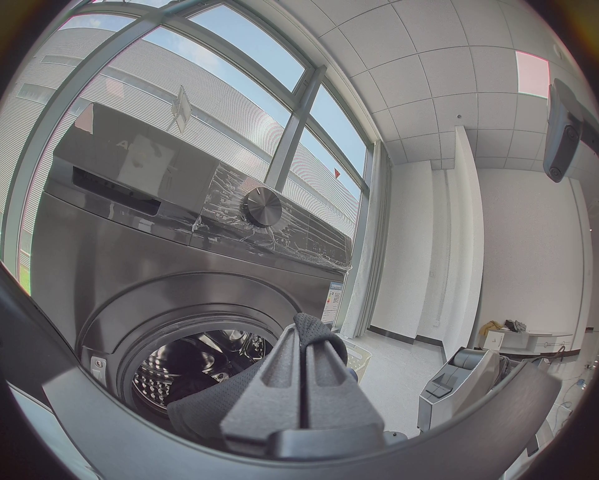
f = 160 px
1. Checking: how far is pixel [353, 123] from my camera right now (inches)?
77.2 inches
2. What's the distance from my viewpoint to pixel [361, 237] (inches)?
81.6 inches
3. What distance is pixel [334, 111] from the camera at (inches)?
65.5 inches
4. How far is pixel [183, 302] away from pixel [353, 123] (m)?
2.676 metres
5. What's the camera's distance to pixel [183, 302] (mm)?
177 millimetres
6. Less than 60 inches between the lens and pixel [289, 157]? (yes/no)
yes
